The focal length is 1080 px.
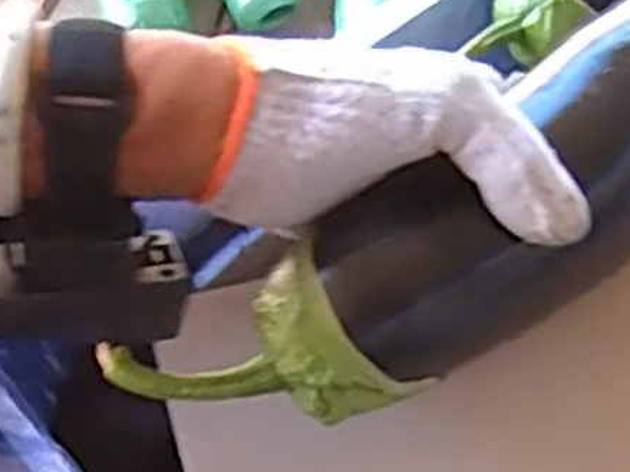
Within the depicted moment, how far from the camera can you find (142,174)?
337mm

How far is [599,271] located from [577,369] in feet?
0.136

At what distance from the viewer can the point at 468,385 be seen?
402mm

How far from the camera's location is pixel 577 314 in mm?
408

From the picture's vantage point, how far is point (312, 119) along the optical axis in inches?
12.82

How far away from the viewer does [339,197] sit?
354 mm

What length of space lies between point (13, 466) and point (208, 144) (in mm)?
185

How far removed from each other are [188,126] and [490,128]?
0.303ft

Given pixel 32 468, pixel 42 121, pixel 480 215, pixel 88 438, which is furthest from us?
pixel 88 438

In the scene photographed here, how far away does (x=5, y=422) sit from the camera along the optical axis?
0.449m

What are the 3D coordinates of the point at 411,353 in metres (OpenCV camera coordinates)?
(0.032, 0.039, 0.359)

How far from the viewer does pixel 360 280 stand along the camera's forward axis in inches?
13.91

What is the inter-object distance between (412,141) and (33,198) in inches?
4.79

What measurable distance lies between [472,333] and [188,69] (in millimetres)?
131

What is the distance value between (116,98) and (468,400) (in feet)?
0.570

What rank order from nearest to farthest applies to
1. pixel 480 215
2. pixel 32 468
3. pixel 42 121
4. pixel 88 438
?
pixel 42 121 < pixel 480 215 < pixel 32 468 < pixel 88 438

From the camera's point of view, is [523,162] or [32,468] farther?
[32,468]

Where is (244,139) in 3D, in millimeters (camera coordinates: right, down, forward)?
(-21, -29, 329)

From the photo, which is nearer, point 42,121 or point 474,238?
point 42,121

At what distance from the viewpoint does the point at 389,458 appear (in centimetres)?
39.6

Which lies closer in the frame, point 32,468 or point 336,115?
point 336,115

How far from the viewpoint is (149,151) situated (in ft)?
1.086

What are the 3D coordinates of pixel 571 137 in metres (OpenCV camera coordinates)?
(0.088, -0.034, 0.368)
